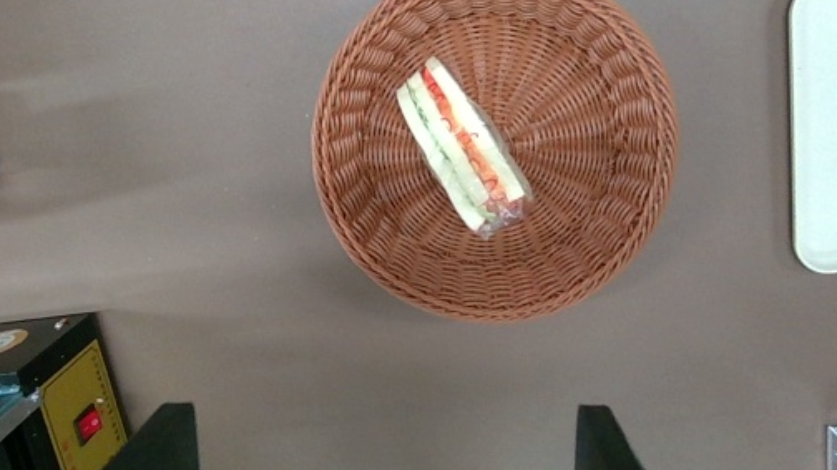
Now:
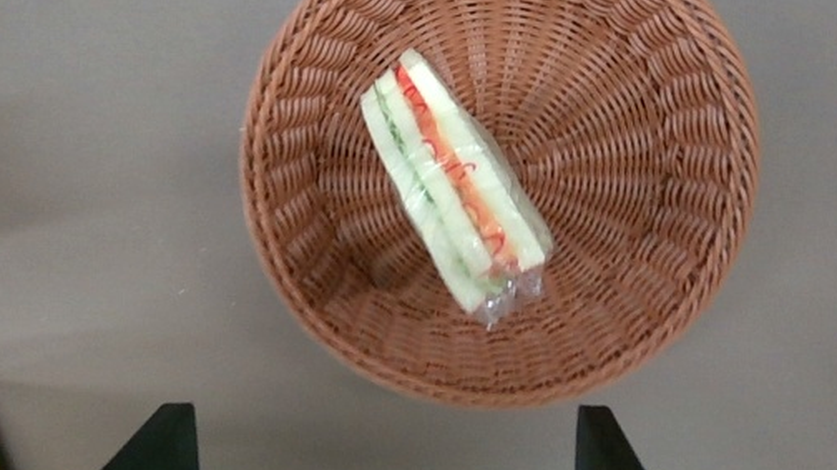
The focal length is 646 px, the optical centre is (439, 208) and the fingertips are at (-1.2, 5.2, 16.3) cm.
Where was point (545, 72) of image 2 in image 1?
[528, 74]
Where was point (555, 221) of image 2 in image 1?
[536, 184]
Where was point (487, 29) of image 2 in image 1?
[487, 43]
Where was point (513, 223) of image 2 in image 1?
[504, 170]
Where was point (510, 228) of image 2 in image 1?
[501, 173]
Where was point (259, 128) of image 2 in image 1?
[327, 111]
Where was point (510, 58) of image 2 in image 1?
[503, 65]
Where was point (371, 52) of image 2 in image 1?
[404, 59]
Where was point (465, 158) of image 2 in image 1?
[471, 129]
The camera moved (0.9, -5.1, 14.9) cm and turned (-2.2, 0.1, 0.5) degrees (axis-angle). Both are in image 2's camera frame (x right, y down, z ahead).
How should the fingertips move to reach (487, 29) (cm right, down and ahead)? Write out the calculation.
Match in image 1: (487, 43)
Lens distortion: small, but the parallax is too slight for a reliable depth
Estimated depth ≈ 37.7 cm
Right of the camera = (x - centre x) · depth / focal length = (487 - 439) · 37.7 / 646 = 2.8 cm
Down from the camera = (y - centre y) · depth / focal length = (29 - 208) · 37.7 / 646 = -10.4 cm
From the fingertips = (right, down, depth) - fingertips = (2.8, -10.4, 37.7) - (-1.2, 5.2, 16.3) = (4.0, -15.6, 21.4) cm
Would the fingertips close on that exact spot? no
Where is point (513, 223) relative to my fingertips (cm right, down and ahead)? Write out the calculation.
Match in image 1: (504, 170)
Lens distortion: small
With the camera's turn undone = (504, 170) rotated by (2.2, -0.1, -0.5) degrees = (503, 144)
Disparity in y = 144 - 223 = -79 px
Pixels from centre = 144 - 208 = -64 px
Depth = (focal length · move down - pixels from centre · move ahead) / disparity = (646 · (-5.1) - (-64) · 14.9) / (-79) = (-3294.6 - (-953.6)) / (-79) = -2341 / (-79) = 29.6 cm
Right of the camera = (x - centre x) · depth / focal length = (513 - 439) · 29.6 / 646 = 3.4 cm
Down from the camera = (y - centre y) · depth / focal length = (223 - 208) · 29.6 / 646 = 0.7 cm
From the fingertips = (right, down, depth) - fingertips = (3.4, 0.7, 29.6) - (-1.2, 5.2, 16.3) = (4.6, -4.5, 13.3) cm
Would the fingertips close on that exact spot? no
